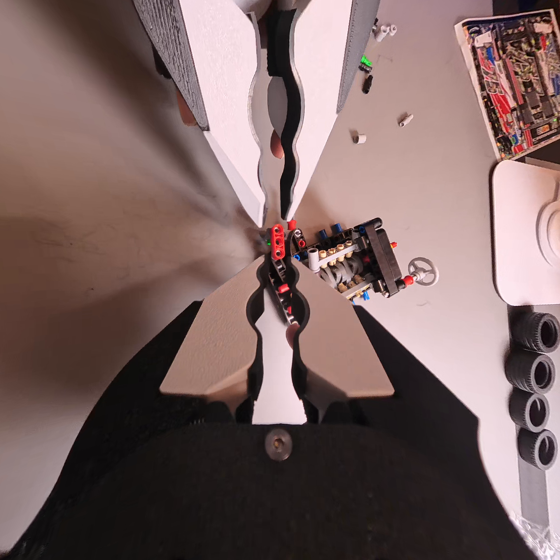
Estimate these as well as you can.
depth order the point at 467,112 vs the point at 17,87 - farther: the point at 467,112
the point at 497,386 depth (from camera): 260 millimeters
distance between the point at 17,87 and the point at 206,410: 225 millimeters
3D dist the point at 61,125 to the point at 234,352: 191 millimeters
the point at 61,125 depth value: 151 millimeters
